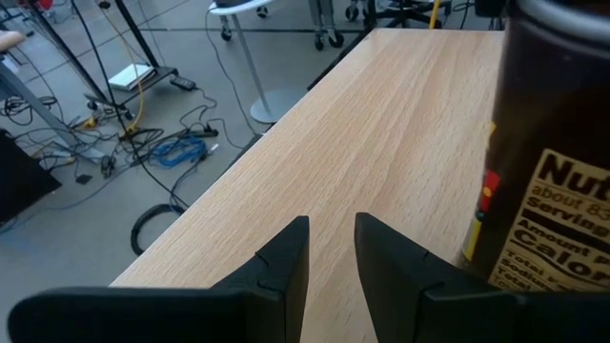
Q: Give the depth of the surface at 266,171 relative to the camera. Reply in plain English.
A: The surface at 266,171 has a depth from the camera of 18.5 centimetres.
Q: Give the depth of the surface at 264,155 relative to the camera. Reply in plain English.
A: The surface at 264,155 has a depth from the camera of 19.6 centimetres.
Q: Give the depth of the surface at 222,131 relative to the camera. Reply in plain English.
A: The surface at 222,131 has a depth from the camera of 192.7 centimetres.
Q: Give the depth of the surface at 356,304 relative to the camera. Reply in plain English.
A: The surface at 356,304 has a depth from the camera of 11.8 centimetres.
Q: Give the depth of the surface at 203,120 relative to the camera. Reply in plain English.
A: The surface at 203,120 has a depth from the camera of 207.0 centimetres.
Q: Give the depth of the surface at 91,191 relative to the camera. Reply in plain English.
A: The surface at 91,191 has a depth from the camera of 175.9 centimetres.
